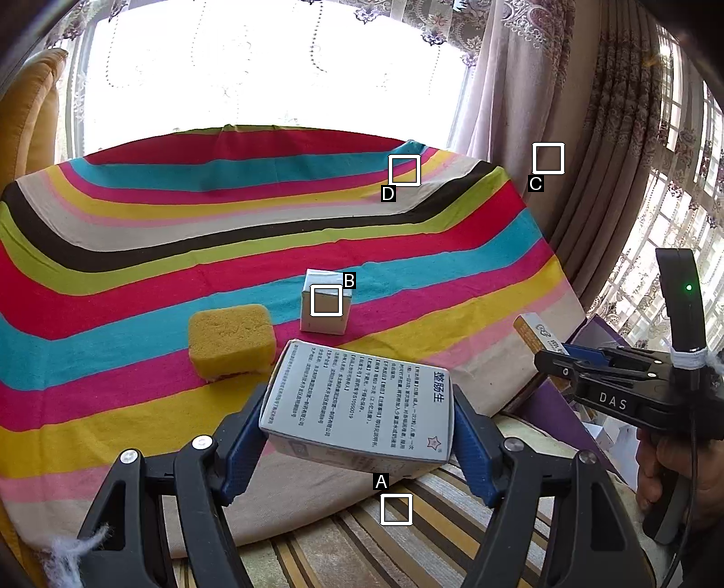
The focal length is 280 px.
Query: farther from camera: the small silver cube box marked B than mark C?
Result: no
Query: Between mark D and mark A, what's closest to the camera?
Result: mark A
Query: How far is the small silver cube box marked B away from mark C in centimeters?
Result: approximately 84.2 cm
